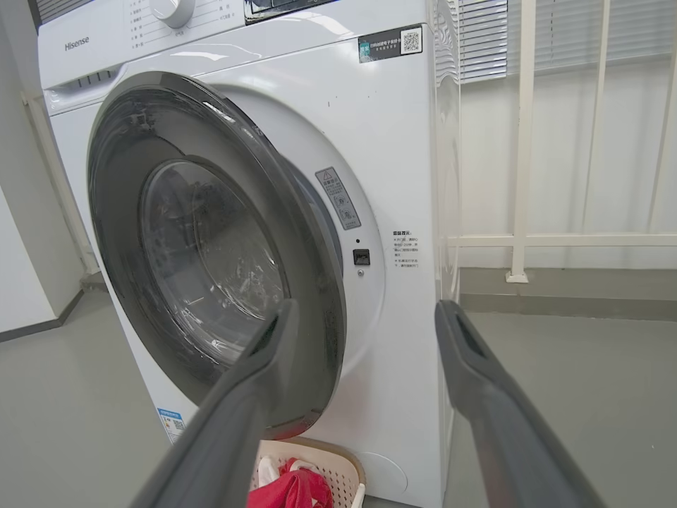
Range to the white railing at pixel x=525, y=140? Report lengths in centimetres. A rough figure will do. 111 cm or so.
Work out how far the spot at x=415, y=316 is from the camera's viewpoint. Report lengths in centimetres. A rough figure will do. That's 43 cm.
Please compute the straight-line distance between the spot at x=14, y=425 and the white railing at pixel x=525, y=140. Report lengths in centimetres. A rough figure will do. That's roughly 174 cm.
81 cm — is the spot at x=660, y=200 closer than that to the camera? no
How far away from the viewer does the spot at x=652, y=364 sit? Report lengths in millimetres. 802 mm from the camera.
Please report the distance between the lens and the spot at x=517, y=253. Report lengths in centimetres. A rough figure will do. 122 cm.
